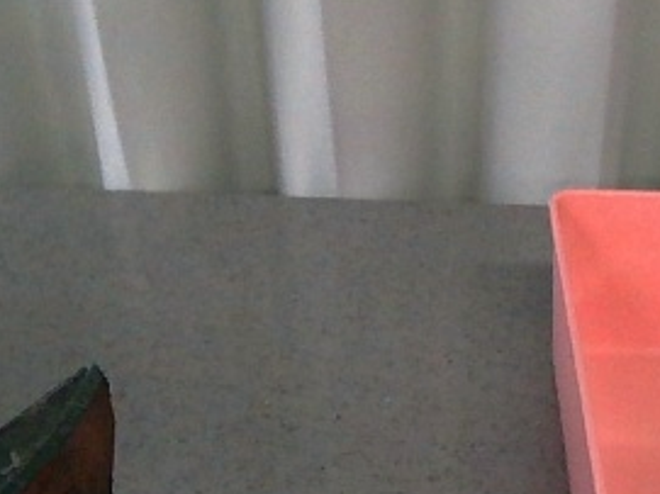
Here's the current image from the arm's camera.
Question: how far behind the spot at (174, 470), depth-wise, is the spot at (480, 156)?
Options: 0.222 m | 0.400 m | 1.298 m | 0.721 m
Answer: 0.222 m

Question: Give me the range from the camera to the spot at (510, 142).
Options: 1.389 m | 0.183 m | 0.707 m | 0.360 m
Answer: 0.707 m

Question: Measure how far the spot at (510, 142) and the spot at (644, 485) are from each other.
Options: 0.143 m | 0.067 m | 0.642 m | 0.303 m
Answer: 0.303 m

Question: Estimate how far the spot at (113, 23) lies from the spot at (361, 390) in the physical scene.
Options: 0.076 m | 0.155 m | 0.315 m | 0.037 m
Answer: 0.315 m

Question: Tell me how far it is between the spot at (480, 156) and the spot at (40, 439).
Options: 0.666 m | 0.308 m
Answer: 0.666 m

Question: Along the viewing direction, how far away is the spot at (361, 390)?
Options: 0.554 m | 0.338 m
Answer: 0.554 m

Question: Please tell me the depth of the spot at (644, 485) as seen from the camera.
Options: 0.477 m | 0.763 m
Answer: 0.477 m

